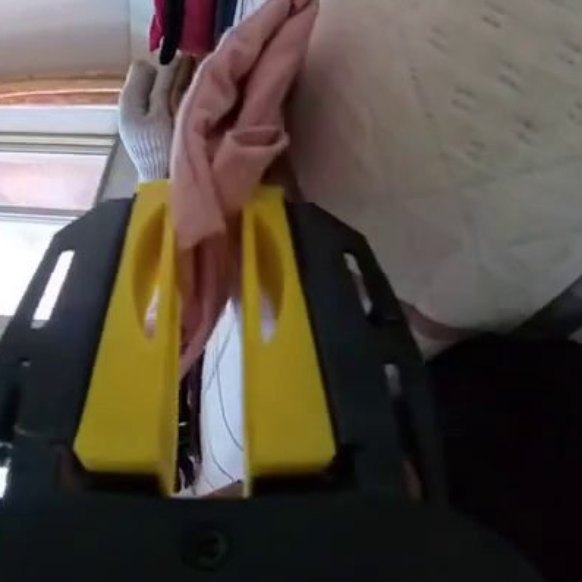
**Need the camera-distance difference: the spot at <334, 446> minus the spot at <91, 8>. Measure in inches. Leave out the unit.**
-64.0

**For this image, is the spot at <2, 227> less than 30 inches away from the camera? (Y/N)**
N

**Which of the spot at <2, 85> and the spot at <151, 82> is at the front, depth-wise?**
spot at <151, 82>

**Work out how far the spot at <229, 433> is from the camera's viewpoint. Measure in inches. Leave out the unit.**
21.2

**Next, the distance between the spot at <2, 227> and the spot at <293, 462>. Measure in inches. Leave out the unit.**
88.5

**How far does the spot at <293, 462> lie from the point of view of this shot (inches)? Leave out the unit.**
2.6

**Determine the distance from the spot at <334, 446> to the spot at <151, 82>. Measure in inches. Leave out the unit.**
36.8

